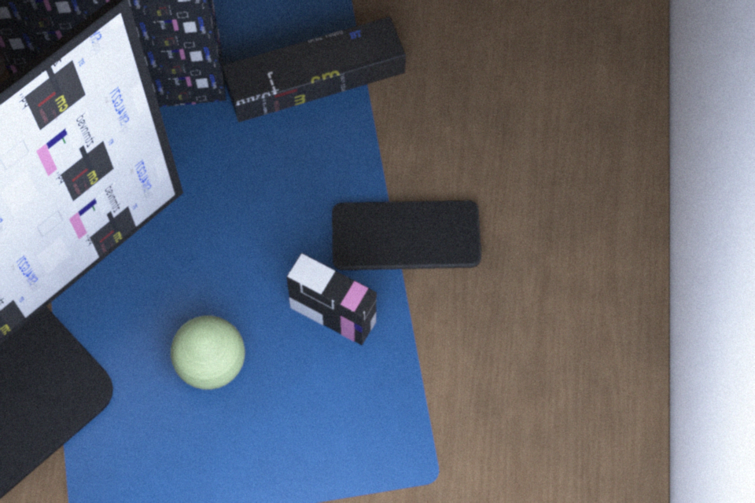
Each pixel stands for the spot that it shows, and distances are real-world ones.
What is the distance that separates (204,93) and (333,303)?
0.917ft

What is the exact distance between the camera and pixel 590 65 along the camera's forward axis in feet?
4.67

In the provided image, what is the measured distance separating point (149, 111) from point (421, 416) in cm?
38.2

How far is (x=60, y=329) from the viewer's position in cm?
129.8

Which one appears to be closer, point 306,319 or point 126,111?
point 126,111

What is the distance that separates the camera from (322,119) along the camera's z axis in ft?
4.58

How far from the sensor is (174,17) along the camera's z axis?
49.19 inches

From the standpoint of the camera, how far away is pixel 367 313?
1248 mm

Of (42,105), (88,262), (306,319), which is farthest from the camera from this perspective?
(306,319)

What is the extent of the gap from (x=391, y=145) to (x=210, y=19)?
23.2cm

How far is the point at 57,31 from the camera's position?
1.25 metres

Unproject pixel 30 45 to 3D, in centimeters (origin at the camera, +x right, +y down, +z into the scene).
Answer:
(-31.3, -18.6, 126.4)

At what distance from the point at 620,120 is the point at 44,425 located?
629 mm

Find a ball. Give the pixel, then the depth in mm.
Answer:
[208, 352], 1234 mm

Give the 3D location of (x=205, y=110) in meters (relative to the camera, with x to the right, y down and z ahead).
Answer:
(-0.171, -0.141, 1.397)

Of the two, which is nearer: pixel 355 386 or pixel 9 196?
pixel 9 196

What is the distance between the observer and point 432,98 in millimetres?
1406

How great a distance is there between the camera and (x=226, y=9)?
56.77 inches
